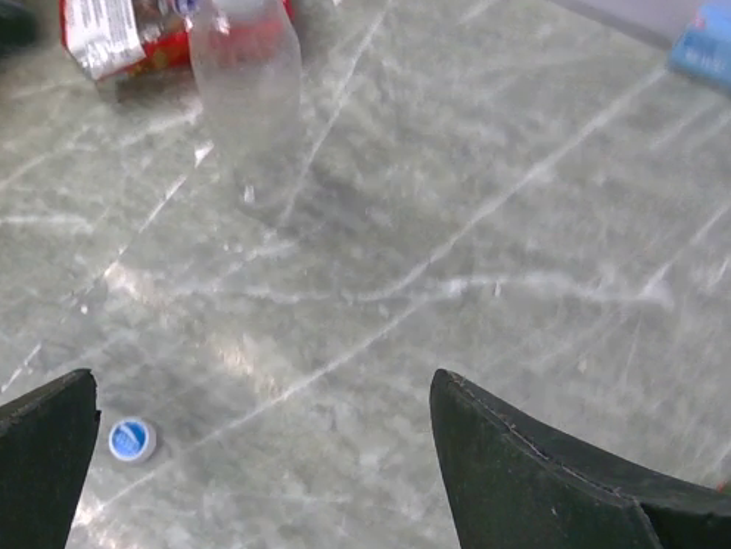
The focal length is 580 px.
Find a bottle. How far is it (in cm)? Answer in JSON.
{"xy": [243, 39], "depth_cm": 30.0}
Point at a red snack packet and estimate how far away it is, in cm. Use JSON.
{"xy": [126, 9], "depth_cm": 46.6}
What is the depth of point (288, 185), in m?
0.467
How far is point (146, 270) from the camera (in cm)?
45.7
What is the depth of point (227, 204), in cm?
46.8
